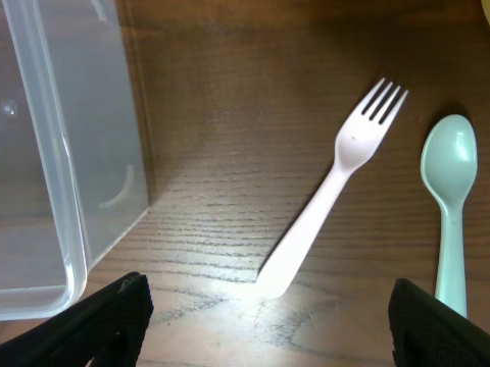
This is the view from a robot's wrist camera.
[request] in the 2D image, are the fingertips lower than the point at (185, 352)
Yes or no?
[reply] no
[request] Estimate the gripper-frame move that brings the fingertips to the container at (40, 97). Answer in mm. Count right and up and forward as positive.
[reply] [-76, 51, 40]
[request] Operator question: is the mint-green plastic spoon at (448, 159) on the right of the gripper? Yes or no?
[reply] yes
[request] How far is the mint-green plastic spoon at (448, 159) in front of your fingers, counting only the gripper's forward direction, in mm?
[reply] 115
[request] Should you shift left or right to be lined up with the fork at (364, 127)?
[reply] right
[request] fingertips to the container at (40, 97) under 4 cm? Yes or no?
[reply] no
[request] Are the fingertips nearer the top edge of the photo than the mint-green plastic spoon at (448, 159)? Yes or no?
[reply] no
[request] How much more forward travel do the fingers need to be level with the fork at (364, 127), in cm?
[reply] 12.7
